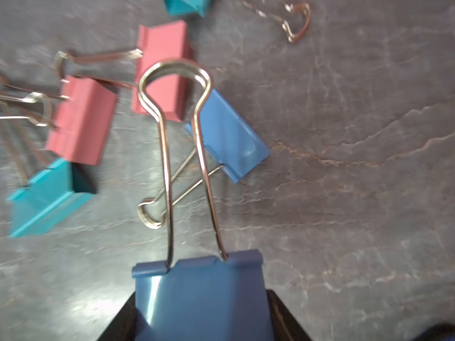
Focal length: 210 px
Using the wrist camera's axes, express the position of the blue clip at pixel 60,189 relative to the pink clip at pixel 85,112 as left/right, up/down and forward/back distances.
0.018 metres to the left / 0.048 metres down / 0.001 metres forward.

Would a finger opening of 0.06 metres be too small for the blue clip at pixel 60,189? (yes/no)
No.

Is the pink clip at pixel 85,112 over 0.02 metres wide? (yes/no)
Yes.

